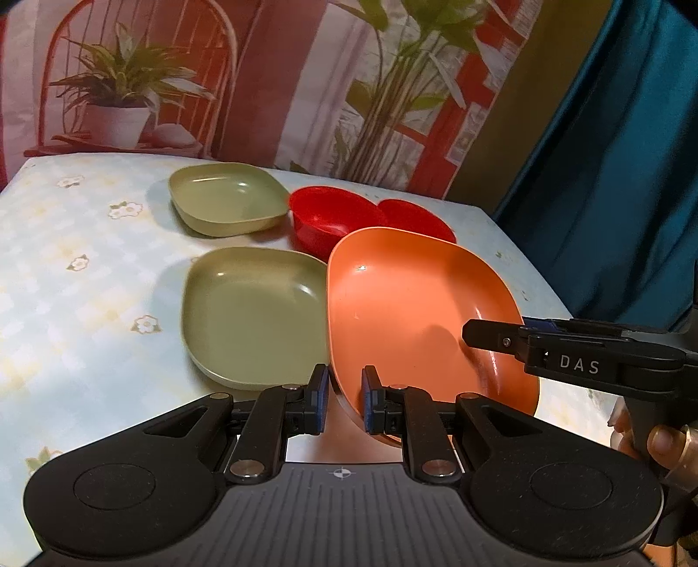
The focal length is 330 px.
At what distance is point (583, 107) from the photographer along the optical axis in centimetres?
52.4

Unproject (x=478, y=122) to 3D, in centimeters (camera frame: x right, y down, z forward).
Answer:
(29.9, -37.5, 59.4)

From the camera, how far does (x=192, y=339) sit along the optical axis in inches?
9.65

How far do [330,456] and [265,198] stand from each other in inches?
13.52

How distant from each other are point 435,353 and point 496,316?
0.200 ft

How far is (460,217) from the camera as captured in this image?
656mm

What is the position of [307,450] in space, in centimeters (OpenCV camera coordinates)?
(-2.4, 11.3, 21.5)

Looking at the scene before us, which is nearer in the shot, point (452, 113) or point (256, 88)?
point (256, 88)

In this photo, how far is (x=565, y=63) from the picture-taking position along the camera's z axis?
0.516 metres

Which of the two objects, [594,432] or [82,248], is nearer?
[82,248]

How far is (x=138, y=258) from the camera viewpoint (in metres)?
0.300

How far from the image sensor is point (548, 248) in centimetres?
59.1

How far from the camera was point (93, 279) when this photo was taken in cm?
25.9

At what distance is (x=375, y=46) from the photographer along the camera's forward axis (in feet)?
1.492

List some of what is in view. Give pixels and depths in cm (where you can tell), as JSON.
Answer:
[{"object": "smaller green plate", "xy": [227, 201], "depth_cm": 41.3}, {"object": "large green plate", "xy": [253, 314], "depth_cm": 30.3}, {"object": "dark teal curtain", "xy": [611, 175]}, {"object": "orange plate", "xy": [415, 314], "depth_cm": 22.1}]

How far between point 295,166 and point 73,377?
1.835ft

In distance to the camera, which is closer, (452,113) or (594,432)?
(594,432)

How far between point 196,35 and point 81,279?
43.7cm
